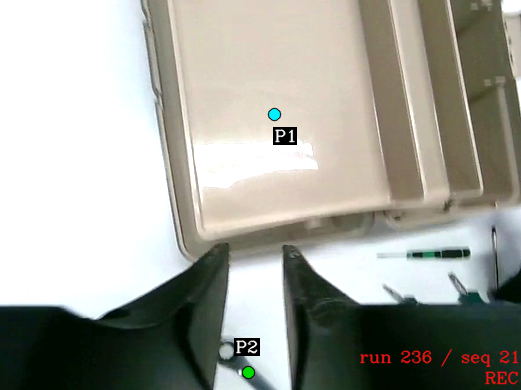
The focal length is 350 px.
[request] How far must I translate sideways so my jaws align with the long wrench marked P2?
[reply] 2.0 centimetres to the left.
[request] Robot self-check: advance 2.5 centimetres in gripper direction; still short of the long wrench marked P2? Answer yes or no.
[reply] Yes.
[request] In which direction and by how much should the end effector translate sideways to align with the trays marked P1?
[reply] 1.0 centimetres to the right.
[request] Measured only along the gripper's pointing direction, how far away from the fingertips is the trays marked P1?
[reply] 15.5 centimetres.
